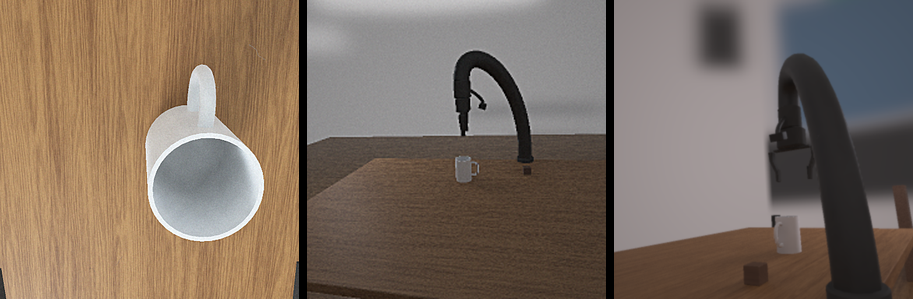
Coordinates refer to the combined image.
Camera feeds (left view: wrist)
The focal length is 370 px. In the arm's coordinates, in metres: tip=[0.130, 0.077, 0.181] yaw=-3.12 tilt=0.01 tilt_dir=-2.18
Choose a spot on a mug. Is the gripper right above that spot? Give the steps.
Mug: pixel (200, 169)
Spot straight below the gripper: (143, 137)
Error right in the picture ~ 0.049 m
Error up in the picture ~ -0.030 m
Picture right, in the arm's axes = (cos(yaw), sin(yaw)) = (cos(-3.12), sin(-3.12)) = (-1.000, -0.022)
Picture up, in the arm's axes = (-sin(yaw), cos(yaw)) = (0.022, -1.000)
Move = error right * picture right + error up * picture up = 0.049 * (-1.000, -0.022) + (-0.030) * (0.022, -1.000) = (-0.050, 0.029) m
Target = tip + move = (0.130, 0.077) + (-0.050, 0.029) = (0.080, 0.106) m
Distance to move = sqrt((-0.050)**2 + 0.029**2) = 0.058 m
Lined up (within 0.02 m)? 0.058 >= 0.02, so no
